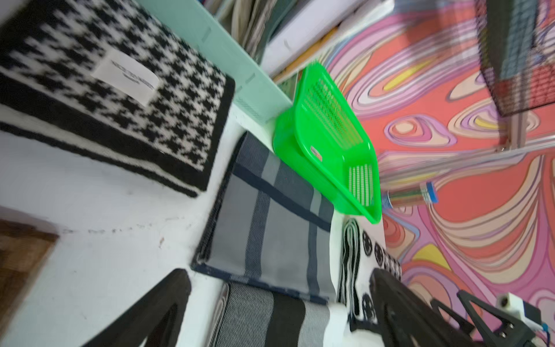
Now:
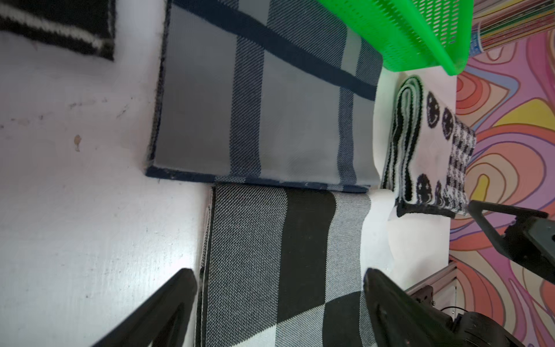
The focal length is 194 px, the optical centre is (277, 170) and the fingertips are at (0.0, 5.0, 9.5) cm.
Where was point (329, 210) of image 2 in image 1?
[300, 316]
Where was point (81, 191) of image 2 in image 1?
[151, 275]
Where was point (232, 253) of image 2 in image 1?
[231, 344]
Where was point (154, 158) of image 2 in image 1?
[204, 257]
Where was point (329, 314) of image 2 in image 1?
out of view
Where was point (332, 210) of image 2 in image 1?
[303, 316]
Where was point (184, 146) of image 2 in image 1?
[222, 252]
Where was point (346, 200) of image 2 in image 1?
[312, 309]
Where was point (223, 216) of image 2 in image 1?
[232, 307]
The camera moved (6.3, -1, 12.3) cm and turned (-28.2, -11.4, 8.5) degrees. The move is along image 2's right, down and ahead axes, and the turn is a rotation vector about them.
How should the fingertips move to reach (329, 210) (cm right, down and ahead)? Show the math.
Same point in image 1: (300, 316)
Lens distortion: small
With the camera's turn undone = (300, 316) rotated by (28.2, 11.4, -8.5) degrees = (345, 197)
Parallax in x = 345 - 329 = 16 px
Pixels from centre = 345 - 277 = 68 px
Depth = (focal length * move right - pixels from centre * move ahead) / parallax = (194 * 6.3 - 68 * 12.3) / 16 = (1222.2 - 836.4) / 16 = 385.8 / 16 = 24.1 cm
Right of the camera: about 6.3 cm
Down from the camera: about 4.6 cm
From the fingertips = (right, down, depth) - fingertips = (6.3, 4.6, 24.1) - (0.0, 5.0, 9.5) = (6.3, -0.4, 14.6) cm
If I closed now, would that point be between the fingertips? no
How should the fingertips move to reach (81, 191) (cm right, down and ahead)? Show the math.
Same point in image 1: (151, 275)
Lens distortion: small
With the camera's turn undone = (151, 275) rotated by (28.2, 11.4, -8.5) degrees = (219, 178)
Parallax in x = 219 - 81 = 138 px
Pixels from centre = 219 - 277 = -58 px
Depth = (focal length * move right - pixels from centre * move ahead) / parallax = (194 * 6.3 - (-58) * 12.3) / 138 = (1222.2 - (-713.4)) / 138 = 1935.6 / 138 = 14.0 cm
Right of the camera = (x - centre x) * depth / focal length = (81 - 277) * 14.0 / 194 = -14.1 cm
Down from the camera = (y - centre y) * depth / focal length = (191 - 170) * 14.0 / 194 = 1.5 cm
From the fingertips = (right, down, depth) - fingertips = (-14.1, 1.5, 14.0) - (0.0, 5.0, 9.5) = (-14.1, -3.5, 4.5) cm
If I closed now, would that point be between the fingertips? no
